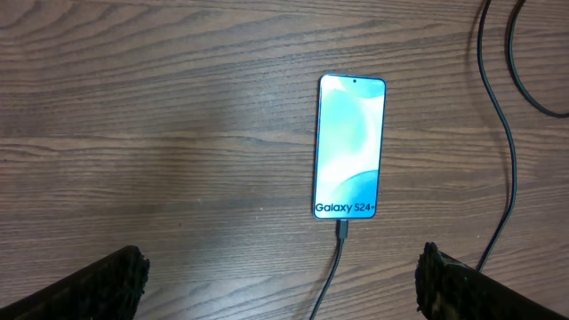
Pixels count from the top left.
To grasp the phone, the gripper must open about 7.5 centimeters.
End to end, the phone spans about 15.7 centimeters.
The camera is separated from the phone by 31.1 centimeters.
